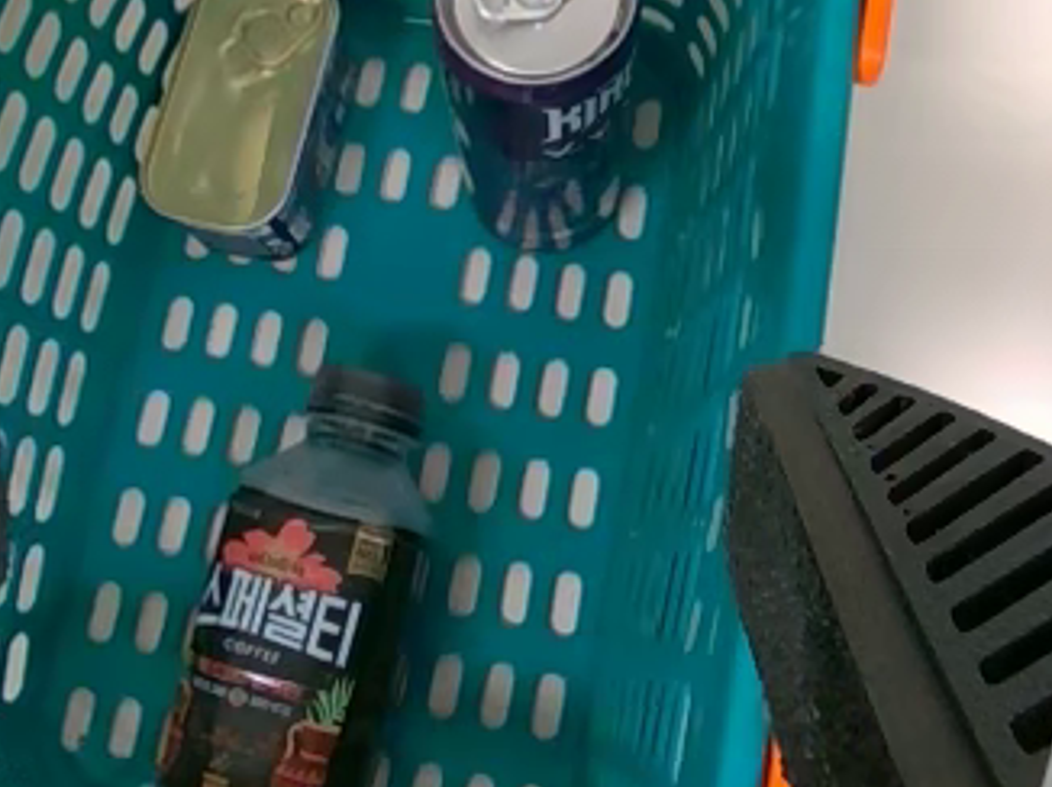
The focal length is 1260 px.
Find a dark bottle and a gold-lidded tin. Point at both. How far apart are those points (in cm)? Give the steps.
Dark bottle: at (317, 549), depth ≈ 38.9 cm
Gold-lidded tin: at (240, 156), depth ≈ 45.0 cm
Difference across the image ≈ 13.2 cm
Depth difference = 45.0 − 38.9 = 6.1 cm
Distance = √(difference across the image² + depth difference²) = √(13.2² + 6.1²) = 14.5 cm
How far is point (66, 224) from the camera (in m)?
0.436
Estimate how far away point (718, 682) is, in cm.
25.2
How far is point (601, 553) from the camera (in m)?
0.448
